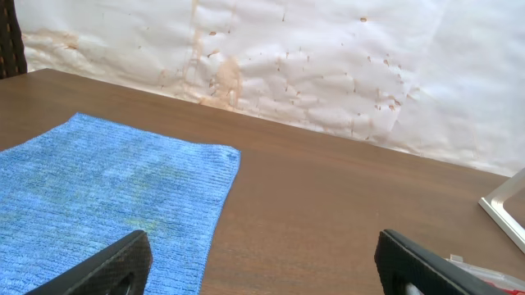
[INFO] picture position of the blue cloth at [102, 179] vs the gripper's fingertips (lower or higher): higher
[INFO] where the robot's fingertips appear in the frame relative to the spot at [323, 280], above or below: above
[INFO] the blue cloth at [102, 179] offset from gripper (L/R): 21cm to the left
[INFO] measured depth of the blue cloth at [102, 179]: 34cm
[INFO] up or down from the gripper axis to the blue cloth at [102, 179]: down
